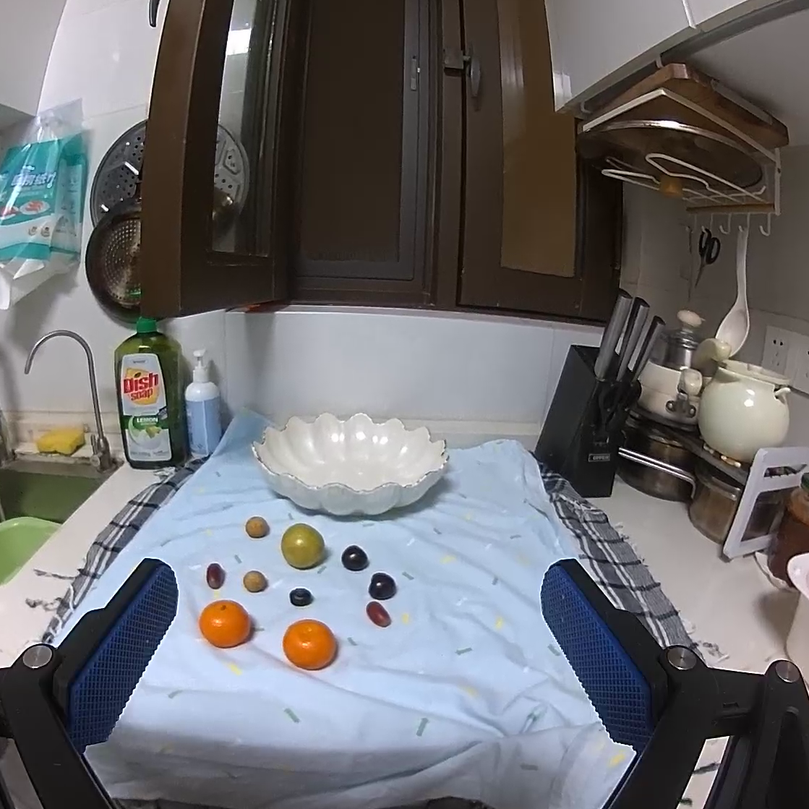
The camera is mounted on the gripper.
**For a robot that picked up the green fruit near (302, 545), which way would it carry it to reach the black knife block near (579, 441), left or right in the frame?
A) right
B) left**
A)

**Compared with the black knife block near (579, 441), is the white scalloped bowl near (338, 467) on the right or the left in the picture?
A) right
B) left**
B)

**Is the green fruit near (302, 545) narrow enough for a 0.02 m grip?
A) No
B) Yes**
A)

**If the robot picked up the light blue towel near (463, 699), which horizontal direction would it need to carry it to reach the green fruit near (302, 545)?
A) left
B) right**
A)

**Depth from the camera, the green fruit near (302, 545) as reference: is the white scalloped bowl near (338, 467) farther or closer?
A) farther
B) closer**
A)

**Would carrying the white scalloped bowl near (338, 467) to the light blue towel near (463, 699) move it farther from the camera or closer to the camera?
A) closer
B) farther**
A)

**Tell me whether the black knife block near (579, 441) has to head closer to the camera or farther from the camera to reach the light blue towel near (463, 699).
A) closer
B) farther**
A)

